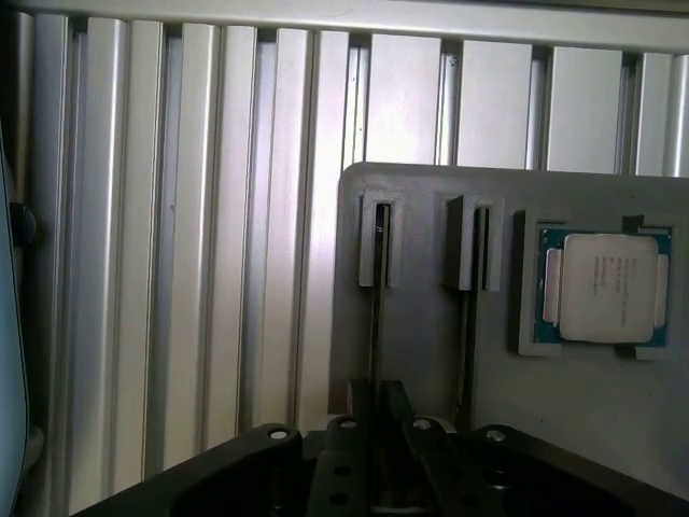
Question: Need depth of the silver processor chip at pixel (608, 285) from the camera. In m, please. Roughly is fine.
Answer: 0.16 meters.

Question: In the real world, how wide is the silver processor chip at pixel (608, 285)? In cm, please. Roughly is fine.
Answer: 4 centimeters.

